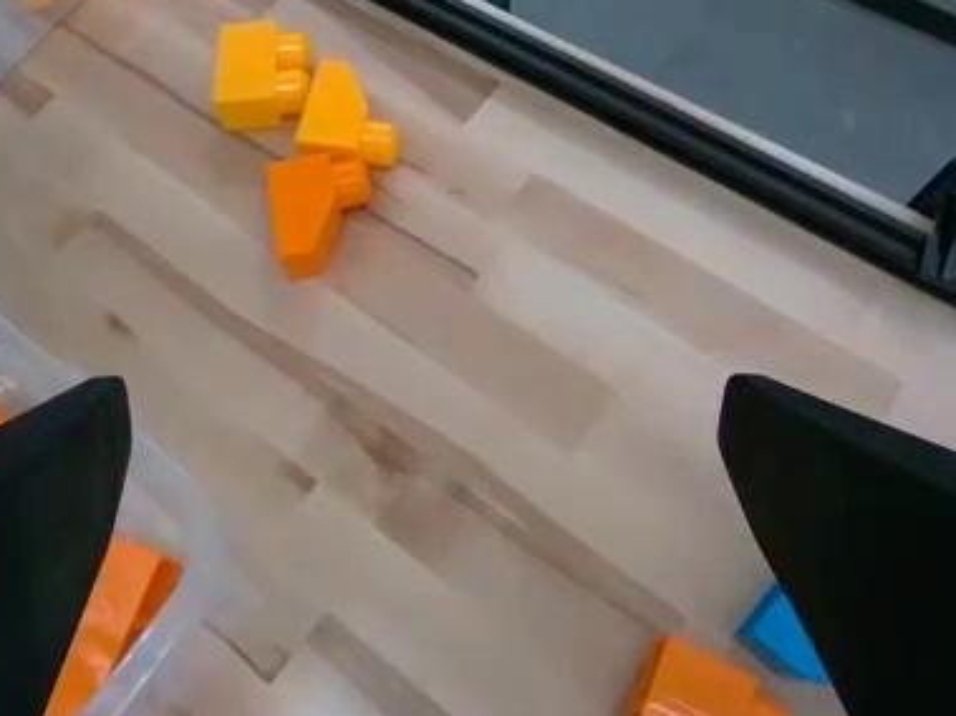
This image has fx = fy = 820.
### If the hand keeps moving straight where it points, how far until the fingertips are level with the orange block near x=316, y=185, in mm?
362mm

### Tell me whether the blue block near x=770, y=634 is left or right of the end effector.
right

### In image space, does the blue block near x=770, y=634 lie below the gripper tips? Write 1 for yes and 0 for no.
1

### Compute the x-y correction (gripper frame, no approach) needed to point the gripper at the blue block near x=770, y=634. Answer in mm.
right: 158mm, down: 204mm

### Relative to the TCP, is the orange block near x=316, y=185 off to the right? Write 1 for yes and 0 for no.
0

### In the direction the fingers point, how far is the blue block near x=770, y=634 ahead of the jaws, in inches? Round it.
7in

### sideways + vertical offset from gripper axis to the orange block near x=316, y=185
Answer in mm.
left: 41mm, down: 59mm

